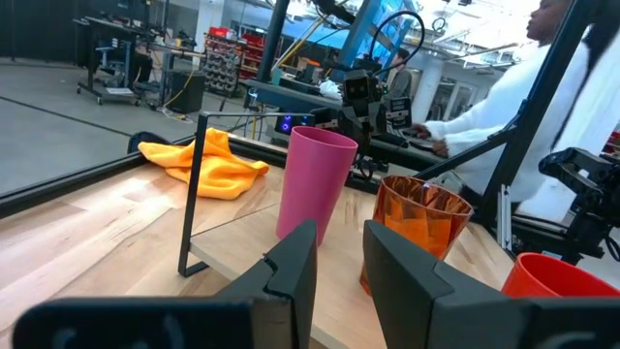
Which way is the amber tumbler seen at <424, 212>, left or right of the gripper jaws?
Right

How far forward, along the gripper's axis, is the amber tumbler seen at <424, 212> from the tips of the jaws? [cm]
15.4 centimeters

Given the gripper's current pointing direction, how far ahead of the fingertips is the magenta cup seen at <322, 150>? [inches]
8.7 inches

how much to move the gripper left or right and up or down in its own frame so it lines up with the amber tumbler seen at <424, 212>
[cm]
8.8 centimeters to the right, 6.9 centimeters down

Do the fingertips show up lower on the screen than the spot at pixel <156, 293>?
No

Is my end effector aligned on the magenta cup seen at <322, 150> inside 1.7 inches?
Yes

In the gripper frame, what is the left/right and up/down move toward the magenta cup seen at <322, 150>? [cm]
0.1 centimeters to the left, 3.0 centimeters down

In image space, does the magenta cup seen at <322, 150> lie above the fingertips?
Yes

